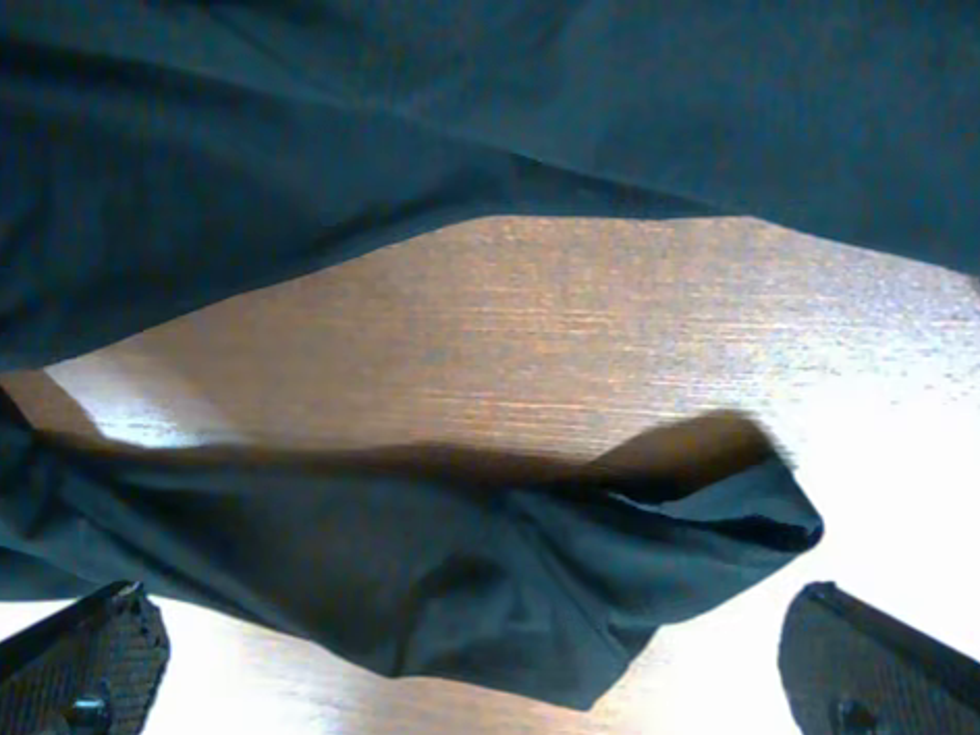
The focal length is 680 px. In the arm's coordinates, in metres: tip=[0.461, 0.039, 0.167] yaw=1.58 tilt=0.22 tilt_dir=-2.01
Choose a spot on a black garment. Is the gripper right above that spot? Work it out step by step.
Black garment: pixel (98, 162)
Where the gripper would land: (563, 318)
Offset right in the image ≈ -0.191 m
Offset up in the image ≈ 0.055 m
Image right, in the arm's axes = (cos(yaw), sin(yaw)) = (cos(1.58), sin(1.58)) = (-0.009, 1.000)
Image up, in the arm's axes = (-sin(yaw), cos(yaw)) = (-1.000, -0.009)
Move = offset right * image right + offset up * image up = -0.191 * (-0.009, 1.000) + 0.055 * (-1.000, -0.009) = (-0.053, -0.191) m
New position = tip + move = (0.461, 0.039) + (-0.053, -0.191) = (0.408, -0.152) m
Length of the move = sqrt((-0.053)^2 + (-0.191)^2) = 0.198 m
Lined up (within 0.02 m)? 0.198 >= 0.02, so no
